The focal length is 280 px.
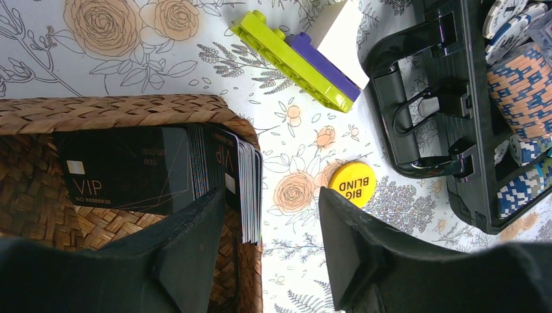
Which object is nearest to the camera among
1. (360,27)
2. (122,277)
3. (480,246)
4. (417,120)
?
(122,277)

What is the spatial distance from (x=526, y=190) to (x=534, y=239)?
0.827ft

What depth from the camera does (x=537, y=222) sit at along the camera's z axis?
424 millimetres

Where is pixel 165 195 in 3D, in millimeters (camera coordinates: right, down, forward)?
(-66, 21, 165)

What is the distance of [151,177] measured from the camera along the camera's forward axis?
162mm

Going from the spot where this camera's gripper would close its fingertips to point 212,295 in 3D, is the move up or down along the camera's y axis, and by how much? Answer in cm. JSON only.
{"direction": "down", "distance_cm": 10.1}

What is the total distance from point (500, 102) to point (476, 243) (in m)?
0.244

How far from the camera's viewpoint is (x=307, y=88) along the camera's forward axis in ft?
0.697

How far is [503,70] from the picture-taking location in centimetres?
21.1

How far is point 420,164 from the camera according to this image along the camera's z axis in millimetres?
258

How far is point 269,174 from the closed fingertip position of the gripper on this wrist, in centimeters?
8.4

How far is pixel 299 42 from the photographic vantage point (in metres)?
0.175

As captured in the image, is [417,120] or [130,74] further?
[417,120]

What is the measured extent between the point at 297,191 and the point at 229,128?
5.15 inches

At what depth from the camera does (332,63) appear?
0.187 metres

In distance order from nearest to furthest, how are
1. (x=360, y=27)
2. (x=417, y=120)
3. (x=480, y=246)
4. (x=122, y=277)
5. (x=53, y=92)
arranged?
(x=122, y=277)
(x=53, y=92)
(x=360, y=27)
(x=417, y=120)
(x=480, y=246)

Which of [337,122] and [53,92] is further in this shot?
[337,122]

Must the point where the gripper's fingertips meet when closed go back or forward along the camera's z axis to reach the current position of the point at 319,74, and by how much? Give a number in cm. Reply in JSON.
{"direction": "forward", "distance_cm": 3.7}

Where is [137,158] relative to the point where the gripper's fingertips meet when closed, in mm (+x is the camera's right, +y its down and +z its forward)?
(-78, -19, 10)

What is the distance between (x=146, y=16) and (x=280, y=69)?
0.093m

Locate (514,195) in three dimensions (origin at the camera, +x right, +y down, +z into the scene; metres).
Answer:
(0.231, 0.035, 0.269)

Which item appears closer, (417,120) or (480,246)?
(417,120)

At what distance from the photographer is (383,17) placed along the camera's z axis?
22.4 centimetres

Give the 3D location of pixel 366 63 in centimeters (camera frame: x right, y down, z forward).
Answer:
(7.1, -7.6, 22.2)

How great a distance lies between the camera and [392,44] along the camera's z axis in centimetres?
20.8

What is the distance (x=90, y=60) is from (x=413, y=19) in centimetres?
24.4

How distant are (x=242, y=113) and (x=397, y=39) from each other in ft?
0.419
